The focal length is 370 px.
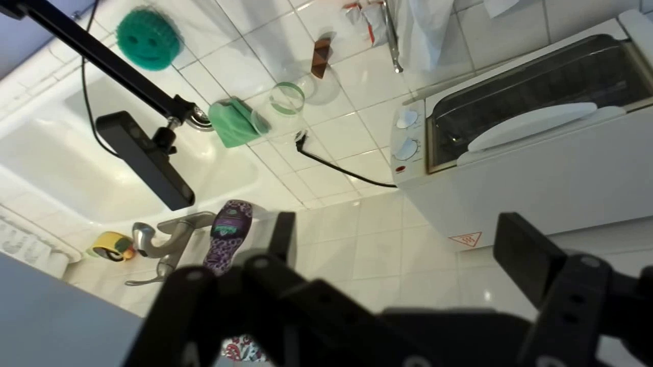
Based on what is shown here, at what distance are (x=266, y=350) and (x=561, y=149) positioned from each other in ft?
1.624

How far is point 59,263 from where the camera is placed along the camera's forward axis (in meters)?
1.476

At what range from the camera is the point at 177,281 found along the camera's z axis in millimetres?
104

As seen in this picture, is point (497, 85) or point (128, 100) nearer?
point (497, 85)

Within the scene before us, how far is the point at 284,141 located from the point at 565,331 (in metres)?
0.787

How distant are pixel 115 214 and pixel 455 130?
3.867 ft

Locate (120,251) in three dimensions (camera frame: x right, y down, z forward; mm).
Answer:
(-714, 233, 1290)

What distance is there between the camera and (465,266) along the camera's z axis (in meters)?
0.702

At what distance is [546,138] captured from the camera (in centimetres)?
47.0

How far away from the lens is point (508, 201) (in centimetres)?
57.3

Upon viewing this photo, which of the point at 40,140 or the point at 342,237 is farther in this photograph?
the point at 40,140

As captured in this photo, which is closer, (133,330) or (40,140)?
(133,330)

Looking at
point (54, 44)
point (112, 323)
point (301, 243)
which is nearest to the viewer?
point (112, 323)

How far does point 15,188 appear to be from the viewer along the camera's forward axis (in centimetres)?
119.9

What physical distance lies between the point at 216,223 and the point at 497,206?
708mm

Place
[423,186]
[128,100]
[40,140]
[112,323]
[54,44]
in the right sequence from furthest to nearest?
[40,140], [128,100], [54,44], [423,186], [112,323]

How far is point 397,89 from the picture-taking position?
2.271 feet

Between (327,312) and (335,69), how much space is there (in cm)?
63.7

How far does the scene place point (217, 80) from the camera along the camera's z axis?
739mm

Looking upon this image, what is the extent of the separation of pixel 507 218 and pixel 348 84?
0.584 m

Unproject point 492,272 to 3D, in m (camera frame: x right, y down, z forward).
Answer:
(0.295, 0.158, 0.670)

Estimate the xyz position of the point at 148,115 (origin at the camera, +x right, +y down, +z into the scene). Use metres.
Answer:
(-0.520, -0.200, 1.088)

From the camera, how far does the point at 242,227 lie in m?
0.999
